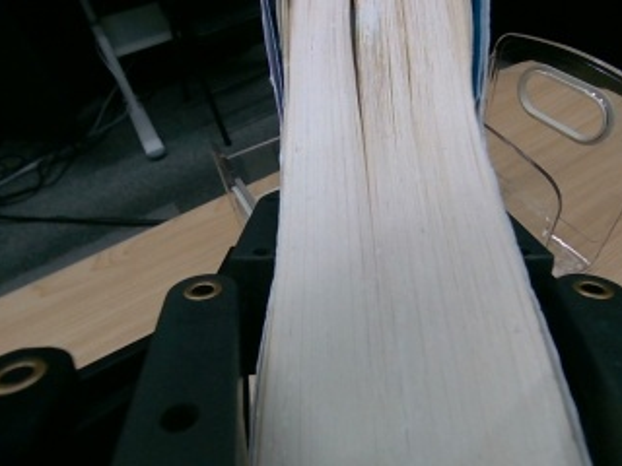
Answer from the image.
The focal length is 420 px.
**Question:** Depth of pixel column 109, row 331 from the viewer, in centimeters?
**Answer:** 35.0 centimeters

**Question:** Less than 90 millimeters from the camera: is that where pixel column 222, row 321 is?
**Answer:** yep

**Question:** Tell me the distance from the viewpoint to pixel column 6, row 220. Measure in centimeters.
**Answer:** 149.6 centimeters

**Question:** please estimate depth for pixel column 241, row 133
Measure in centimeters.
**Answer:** 171.6 centimeters

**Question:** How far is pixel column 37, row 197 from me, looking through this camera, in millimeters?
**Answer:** 1564 millimeters

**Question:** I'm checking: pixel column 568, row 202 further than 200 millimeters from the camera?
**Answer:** yep

